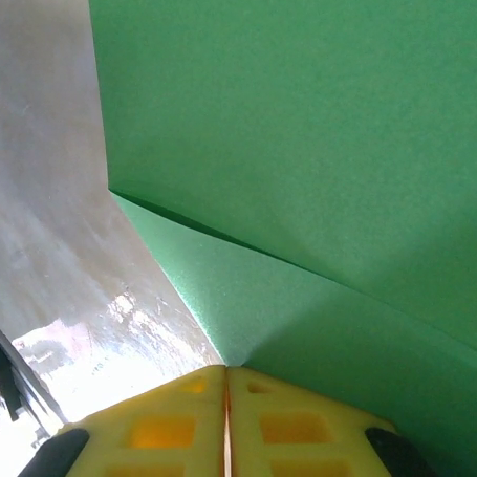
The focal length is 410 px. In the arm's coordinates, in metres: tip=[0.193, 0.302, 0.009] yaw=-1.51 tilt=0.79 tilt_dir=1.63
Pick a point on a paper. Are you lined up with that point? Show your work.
Paper: at (343, 131)
Spot straight below the gripper: (231, 384)
Gap right in the picture ≈ 0.023 m
Gap up in the picture ≈ 0.061 m
Picture right, in the arm's axes = (cos(yaw), sin(yaw)) = (cos(-1.51), sin(-1.51)) = (0.061, -0.998)
Picture up, in the arm's axes = (-sin(yaw), cos(yaw)) = (0.998, 0.061)
Move = gap right × picture right + gap up × picture up = 0.023 × (0.061, -0.998) + 0.061 × (0.998, 0.061) = (0.062, -0.019) m
New position = tip + move = (0.193, 0.302) + (0.062, -0.019) = (0.255, 0.283) m
Length of the move = √(0.062² + (-0.019)²) = 0.065 m
Lined up (within 0.02 m)? 0.065 ≥ 0.02, so no
